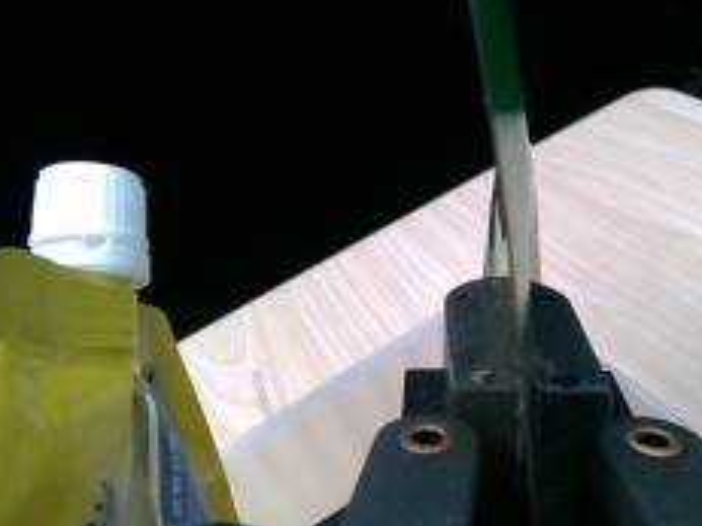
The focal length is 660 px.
Say how much deeper point (688, 25) sits than point (281, 487).
Answer:
88.9 centimeters
Say how much deeper point (226, 369) sits than the white cap at (89, 220).
Answer:
26.5 centimeters
Say how much deeper point (34, 384) sits than point (566, 442).
Answer:
3.1 centimeters
Say how much deeper point (107, 47) sits than point (28, 436).
Answer:
62.7 centimeters
